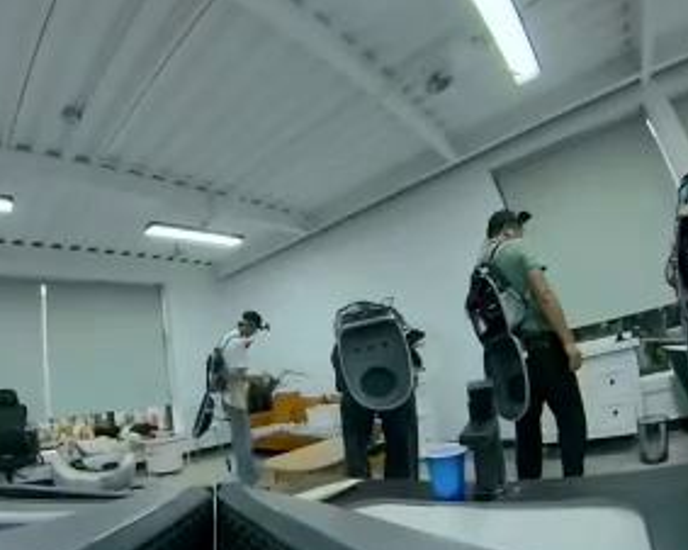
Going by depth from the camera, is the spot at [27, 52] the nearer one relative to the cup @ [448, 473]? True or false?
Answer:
false
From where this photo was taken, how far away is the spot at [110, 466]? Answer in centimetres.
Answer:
approximately 287.7 centimetres
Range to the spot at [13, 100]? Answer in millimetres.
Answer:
approximately 1569 millimetres
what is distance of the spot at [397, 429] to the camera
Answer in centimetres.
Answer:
approximately 177.2 centimetres
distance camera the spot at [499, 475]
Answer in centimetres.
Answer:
approximately 54.5 centimetres
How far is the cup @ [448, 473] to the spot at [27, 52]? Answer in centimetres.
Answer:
approximately 253.2 centimetres
